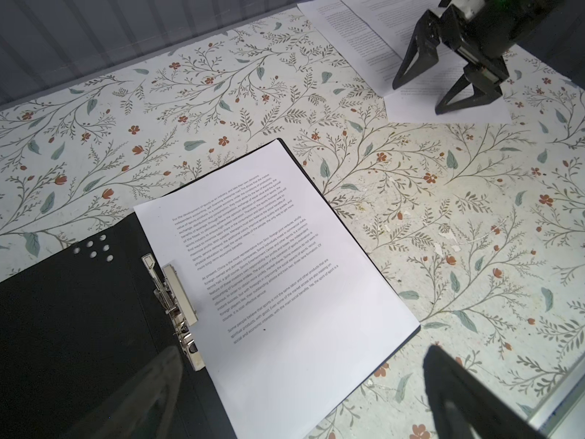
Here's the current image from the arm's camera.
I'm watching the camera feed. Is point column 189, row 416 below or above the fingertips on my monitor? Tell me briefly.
In the picture, point column 189, row 416 is below the fingertips.
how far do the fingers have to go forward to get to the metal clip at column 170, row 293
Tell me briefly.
Still 0.156 m.
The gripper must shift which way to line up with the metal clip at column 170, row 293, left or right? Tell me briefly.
Should be left.
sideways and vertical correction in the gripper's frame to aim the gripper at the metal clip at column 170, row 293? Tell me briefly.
You'd move 0.146 m left and 0.108 m down.
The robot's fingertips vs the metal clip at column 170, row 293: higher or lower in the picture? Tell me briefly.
In the picture, the robot's fingertips appear lower than the metal clip at column 170, row 293.
